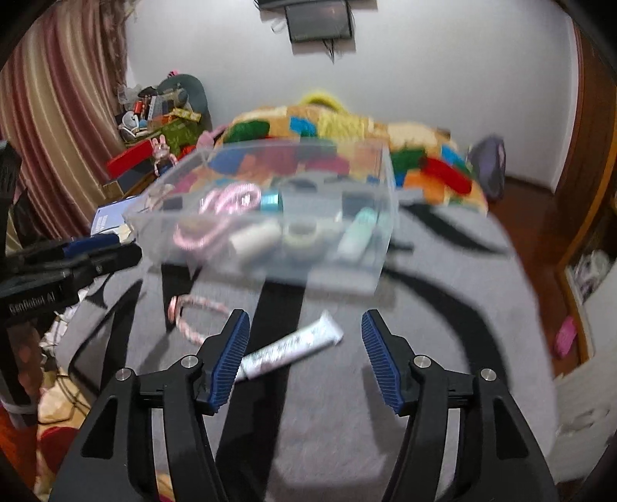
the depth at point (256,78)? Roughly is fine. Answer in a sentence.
It's about 132 centimeters away.
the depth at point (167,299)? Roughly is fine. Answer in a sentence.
It's about 21 centimeters away.
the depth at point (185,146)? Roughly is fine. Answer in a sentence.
It's about 121 centimeters away.
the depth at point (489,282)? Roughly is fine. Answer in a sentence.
It's about 17 centimeters away.
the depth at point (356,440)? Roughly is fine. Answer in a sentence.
It's about 11 centimeters away.
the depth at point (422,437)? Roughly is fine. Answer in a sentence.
It's about 4 centimeters away.
